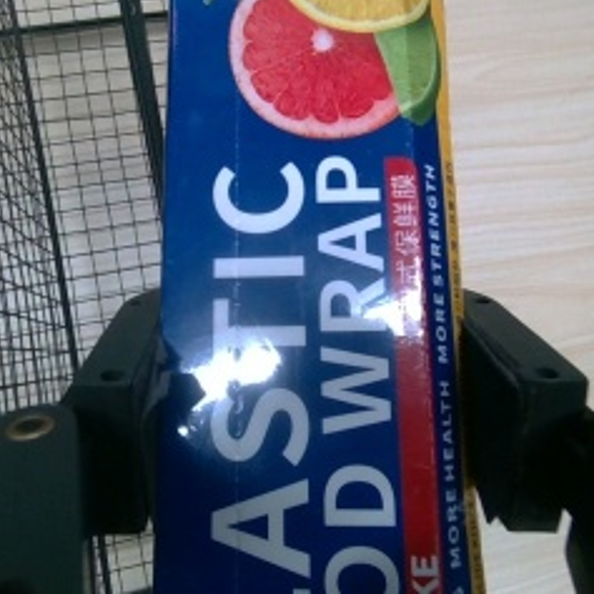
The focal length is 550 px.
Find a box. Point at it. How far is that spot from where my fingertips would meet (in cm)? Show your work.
Where the fingertips would meet: at (299, 329), depth ≈ 11.4 cm
Box: at (314, 492), depth ≈ 7.7 cm
Ahead = object depth − fingertip depth = 7.7 − 11.4 = -3.7 cm
Right of the fingertips ≈ -0.1 cm
Down from the fingertips ≈ 2.1 cm
Straight-line distance = √(ahead² + right² + down²) = √((-3.7)² + (-0.1)² + 2.1²) = 4.3 cm
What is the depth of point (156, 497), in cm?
7.9
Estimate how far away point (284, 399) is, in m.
0.080
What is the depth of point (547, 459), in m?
0.072
